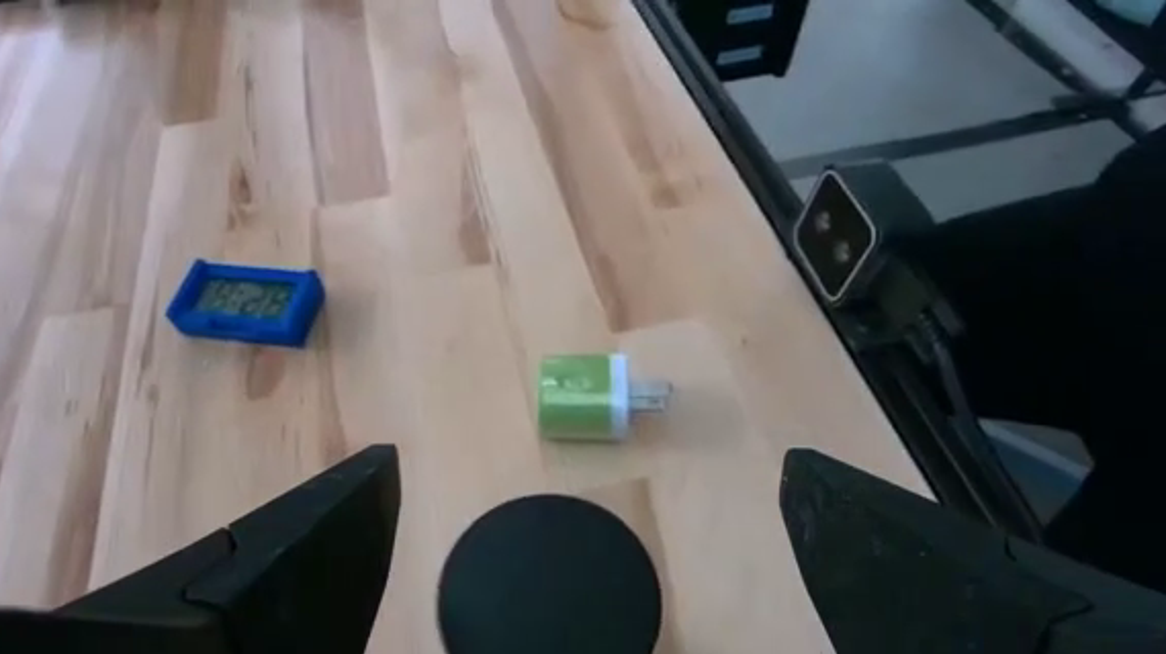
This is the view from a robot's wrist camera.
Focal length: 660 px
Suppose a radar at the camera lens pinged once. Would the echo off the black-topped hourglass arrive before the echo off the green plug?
Yes
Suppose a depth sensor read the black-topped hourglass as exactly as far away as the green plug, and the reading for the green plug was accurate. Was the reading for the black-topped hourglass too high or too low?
Too high
